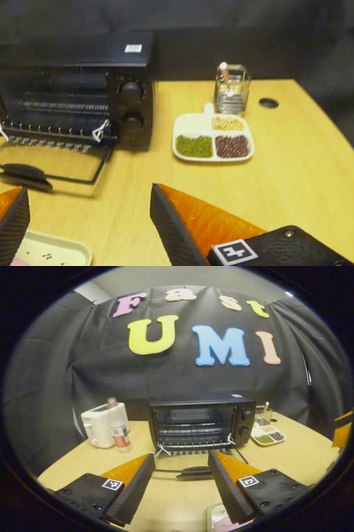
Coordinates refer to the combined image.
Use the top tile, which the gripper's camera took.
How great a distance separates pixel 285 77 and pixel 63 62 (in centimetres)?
71.0

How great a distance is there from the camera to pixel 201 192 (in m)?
0.407

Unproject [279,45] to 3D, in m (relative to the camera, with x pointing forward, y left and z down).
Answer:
(0.732, -0.349, -0.281)

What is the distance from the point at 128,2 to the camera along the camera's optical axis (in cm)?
62.3

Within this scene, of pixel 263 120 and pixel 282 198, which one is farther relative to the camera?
pixel 263 120

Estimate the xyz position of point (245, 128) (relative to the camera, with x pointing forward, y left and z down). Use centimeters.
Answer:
(54.9, -15.1, -0.5)

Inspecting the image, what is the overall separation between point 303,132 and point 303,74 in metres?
0.356

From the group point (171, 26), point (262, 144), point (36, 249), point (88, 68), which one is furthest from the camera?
point (171, 26)

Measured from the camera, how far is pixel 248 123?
23.09 inches

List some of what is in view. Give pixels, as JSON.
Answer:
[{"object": "desk", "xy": [316, 191]}]

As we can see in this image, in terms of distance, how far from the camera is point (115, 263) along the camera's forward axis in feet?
0.955

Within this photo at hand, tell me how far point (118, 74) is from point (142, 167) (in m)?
0.191

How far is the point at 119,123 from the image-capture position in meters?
0.451

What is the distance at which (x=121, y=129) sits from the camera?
1.507ft

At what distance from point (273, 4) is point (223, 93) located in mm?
373

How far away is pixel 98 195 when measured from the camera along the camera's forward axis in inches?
15.41

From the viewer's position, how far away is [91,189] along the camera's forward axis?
40.0 centimetres

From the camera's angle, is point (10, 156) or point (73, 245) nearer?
point (73, 245)
